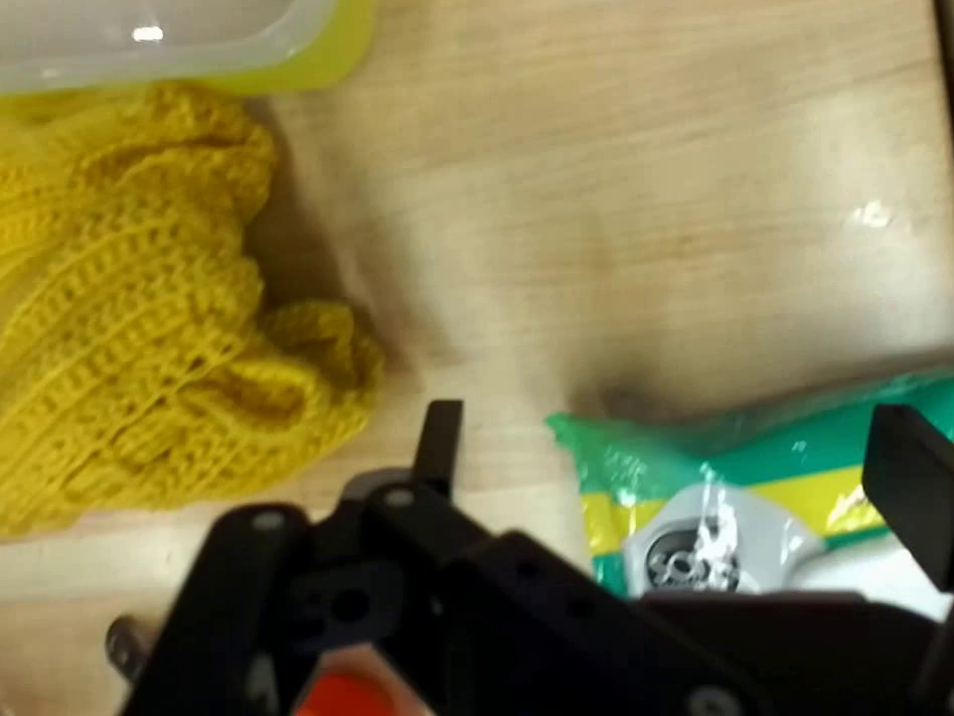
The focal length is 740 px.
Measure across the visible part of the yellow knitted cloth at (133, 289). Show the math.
Actual size ≈ 15.1 cm
Endpoints: (81, 96), (192, 502)
Apparent size = √((192 − 81)² + (502 − 96)²) = 421 px
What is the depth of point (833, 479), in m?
0.230
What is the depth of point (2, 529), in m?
0.277
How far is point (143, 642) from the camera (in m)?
0.329
